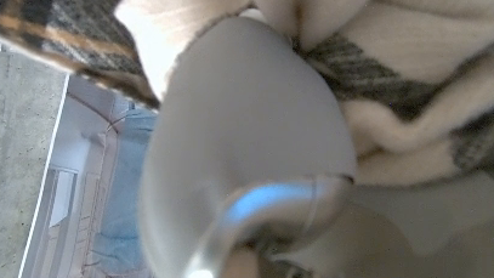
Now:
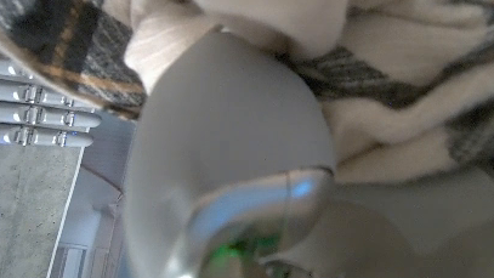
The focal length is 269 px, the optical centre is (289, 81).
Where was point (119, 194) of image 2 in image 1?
[108, 125]
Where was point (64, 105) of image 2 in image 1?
hidden
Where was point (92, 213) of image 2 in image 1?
[82, 140]
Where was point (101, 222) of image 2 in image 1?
[91, 150]
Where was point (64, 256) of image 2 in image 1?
[56, 178]
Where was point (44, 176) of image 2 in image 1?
[30, 103]
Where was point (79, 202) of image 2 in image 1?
[67, 129]
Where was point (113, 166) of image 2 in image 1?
[99, 97]
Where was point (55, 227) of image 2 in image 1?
[45, 152]
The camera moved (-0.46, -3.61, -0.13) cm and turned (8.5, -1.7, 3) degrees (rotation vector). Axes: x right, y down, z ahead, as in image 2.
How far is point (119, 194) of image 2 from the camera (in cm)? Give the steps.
In image 1: (108, 125)
Lens distortion: small, but non-square pixels can throw off triangulation
Depth by eye ≈ 70.9 cm
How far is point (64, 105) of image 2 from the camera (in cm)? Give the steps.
In image 1: hidden, so can't triangulate
Depth by eye ≈ 28.2 cm
